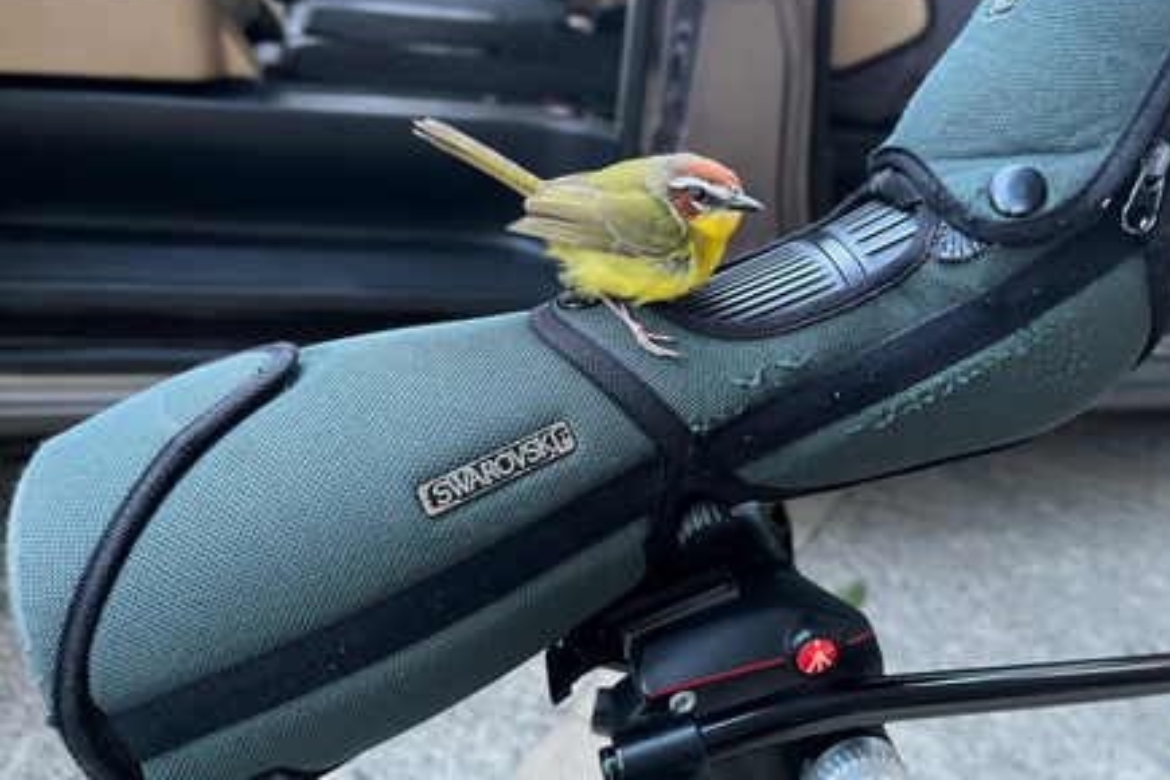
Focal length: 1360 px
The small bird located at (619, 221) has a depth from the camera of 18 inches.
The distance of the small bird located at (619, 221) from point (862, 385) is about 4 inches.
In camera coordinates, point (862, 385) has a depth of 17 inches.
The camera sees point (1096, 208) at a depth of 17 inches.
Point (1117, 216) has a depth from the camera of 17 inches.
